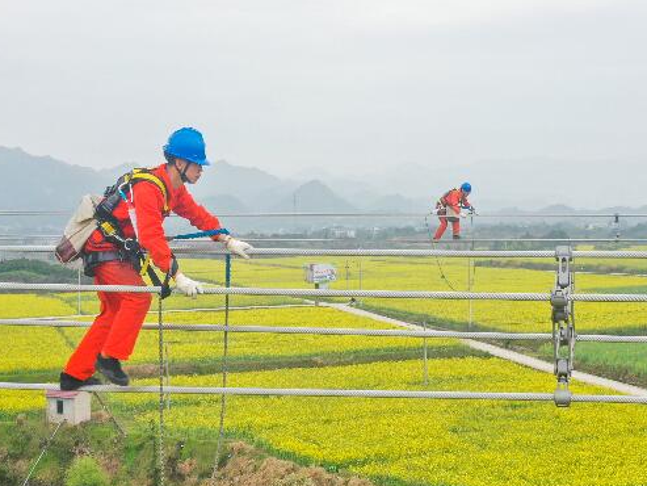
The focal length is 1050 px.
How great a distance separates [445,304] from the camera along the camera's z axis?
2848cm

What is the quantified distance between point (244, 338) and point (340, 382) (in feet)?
19.5

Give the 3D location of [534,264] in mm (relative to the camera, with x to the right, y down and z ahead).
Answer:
(8587, 886, 42244)

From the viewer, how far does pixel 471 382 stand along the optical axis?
17.0 m

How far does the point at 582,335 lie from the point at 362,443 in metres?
8.02

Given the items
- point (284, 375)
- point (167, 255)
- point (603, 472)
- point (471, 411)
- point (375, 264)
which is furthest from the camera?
point (375, 264)

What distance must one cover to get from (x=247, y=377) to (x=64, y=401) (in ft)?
18.2

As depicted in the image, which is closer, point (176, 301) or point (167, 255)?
point (167, 255)

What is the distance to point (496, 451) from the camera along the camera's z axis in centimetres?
1295

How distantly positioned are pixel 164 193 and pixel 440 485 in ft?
20.1

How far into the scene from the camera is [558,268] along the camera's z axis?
530cm

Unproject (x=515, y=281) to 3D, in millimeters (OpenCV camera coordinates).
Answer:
(5816, 1179, 31590)

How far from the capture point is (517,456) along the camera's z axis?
41.5 feet

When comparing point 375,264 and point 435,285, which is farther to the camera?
point 375,264

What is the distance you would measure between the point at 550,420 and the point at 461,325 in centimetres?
929

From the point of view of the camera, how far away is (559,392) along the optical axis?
17.9 feet

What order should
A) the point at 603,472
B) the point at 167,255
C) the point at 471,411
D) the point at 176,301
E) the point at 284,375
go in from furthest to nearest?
the point at 176,301, the point at 284,375, the point at 471,411, the point at 603,472, the point at 167,255

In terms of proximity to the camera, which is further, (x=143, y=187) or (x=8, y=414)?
(x=8, y=414)

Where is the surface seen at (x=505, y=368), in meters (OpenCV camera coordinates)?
(3.18, 2.18, 18.17)

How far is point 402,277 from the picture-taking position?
1346 inches

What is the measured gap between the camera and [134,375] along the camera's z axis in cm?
1887

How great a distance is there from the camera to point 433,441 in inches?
527

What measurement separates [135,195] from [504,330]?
1649 cm
